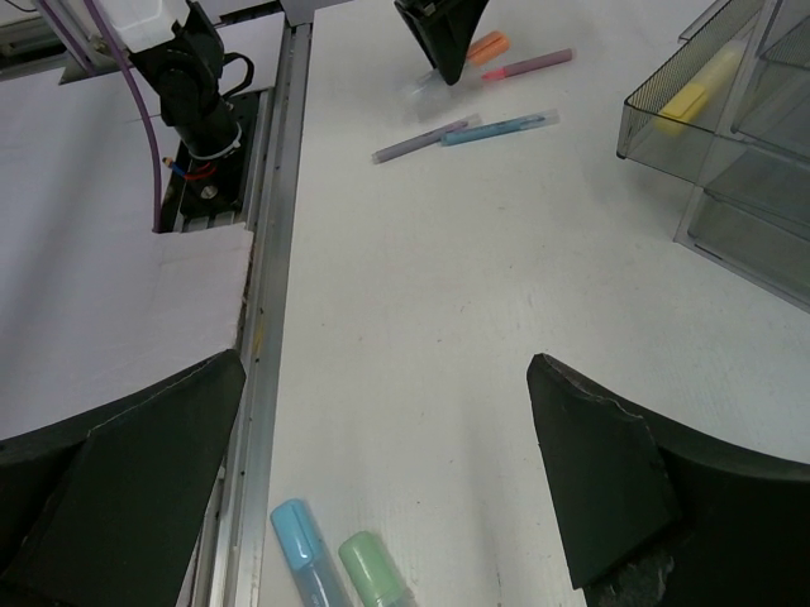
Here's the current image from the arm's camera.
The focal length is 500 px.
As viewed by the camera, the gripper fingers sit, relative to the green highlighter at (373, 569), on the right.
Relative to the blue highlighter at (301, 541), the gripper is on the right.
